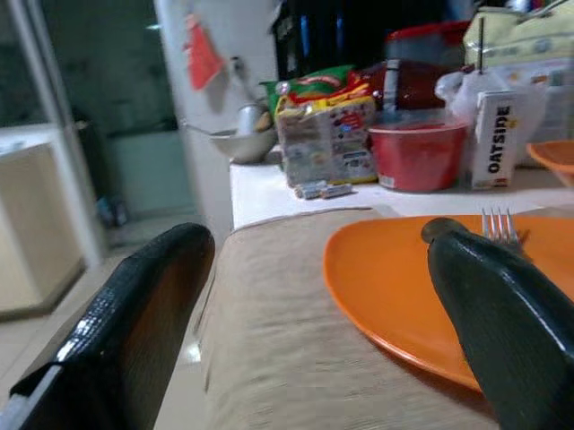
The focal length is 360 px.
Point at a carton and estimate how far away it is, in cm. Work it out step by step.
Location: (500, 138)
Endpoints: (491, 187), (500, 91)
Size in the image = √((500 − 491)² + (187 − 91)²) = 96 px
True size ≈ 11.4 cm
Distance = focal length × true size ÷ size in the image = 360 × 11.4 ÷ 96 = 42.8 cm
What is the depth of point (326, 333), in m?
0.21
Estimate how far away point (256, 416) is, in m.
0.17
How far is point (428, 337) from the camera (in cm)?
19.4
